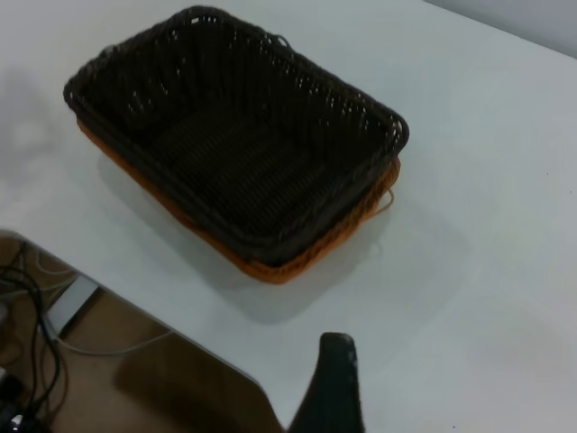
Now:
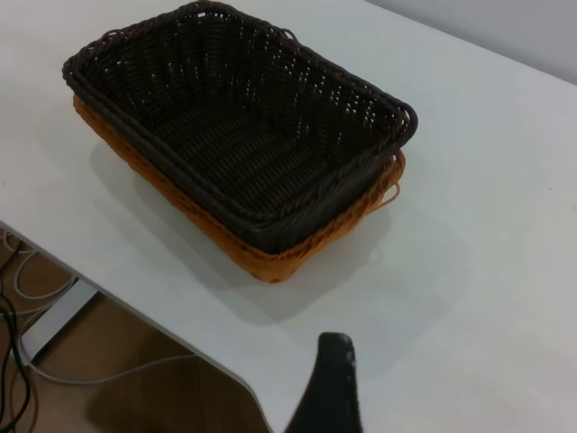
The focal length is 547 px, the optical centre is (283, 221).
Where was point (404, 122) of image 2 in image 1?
[396, 132]
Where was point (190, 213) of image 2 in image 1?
[195, 230]
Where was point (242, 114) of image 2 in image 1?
[240, 115]
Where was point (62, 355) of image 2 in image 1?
[87, 328]
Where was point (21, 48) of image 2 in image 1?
[21, 53]
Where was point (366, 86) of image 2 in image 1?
[360, 94]
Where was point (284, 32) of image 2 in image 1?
[277, 38]
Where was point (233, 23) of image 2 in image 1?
[227, 28]
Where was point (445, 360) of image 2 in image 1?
[441, 352]
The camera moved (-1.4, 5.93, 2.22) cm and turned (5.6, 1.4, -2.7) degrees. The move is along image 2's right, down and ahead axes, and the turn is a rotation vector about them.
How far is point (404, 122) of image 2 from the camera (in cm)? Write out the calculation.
In image 1: (396, 132)
Lens distortion: small
With the camera's turn undone = (396, 132) rotated by (-5.6, -1.4, 2.7) degrees = (384, 191)
Disparity in y = 191 - 122 = 69 px
Pixels from centre = 191 - 221 = -30 px
Depth = (focal length · move down - pixels from centre · move ahead) / disparity = (547 · 5.93 - (-30) · 2.22) / 69 = (3243.71 - (-66.6)) / 69 = 3310.31 / 69 = 48.0 cm
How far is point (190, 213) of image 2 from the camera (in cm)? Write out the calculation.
In image 1: (195, 230)
Lens distortion: small
With the camera's turn undone = (195, 230) rotated by (-5.6, -1.4, 2.7) degrees = (179, 279)
Disparity in y = 279 - 213 = 66 px
Pixels from centre = 279 - 221 = 58 px
Depth = (focal length · move down - pixels from centre · move ahead) / disparity = (547 · 5.93 - 58 · 2.22) / 66 = (3243.71 - 128.76) / 66 = 3114.95 / 66 = 47.2 cm
